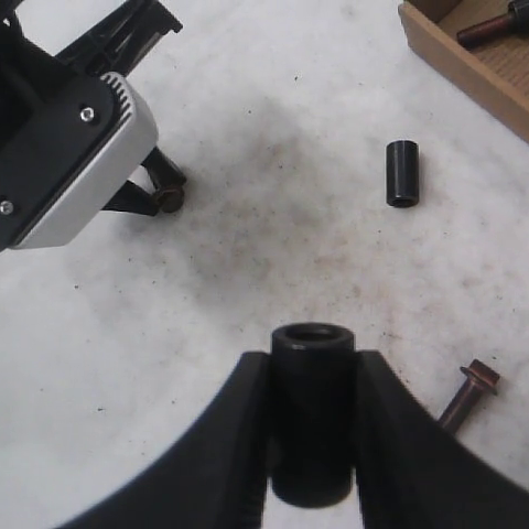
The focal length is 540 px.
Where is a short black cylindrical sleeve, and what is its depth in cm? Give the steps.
Pixel: (312, 441)
Endpoints: (313, 323), (313, 507)
Span in pixels = 507 - 323 = 184 px
True span ≈ 3.8 cm
Distance from the camera = focal length * true span / span in pixels = 540 * 3.8 / 184 = 11.2 cm
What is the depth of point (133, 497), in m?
0.07
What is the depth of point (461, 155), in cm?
30.2
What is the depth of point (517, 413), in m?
0.26
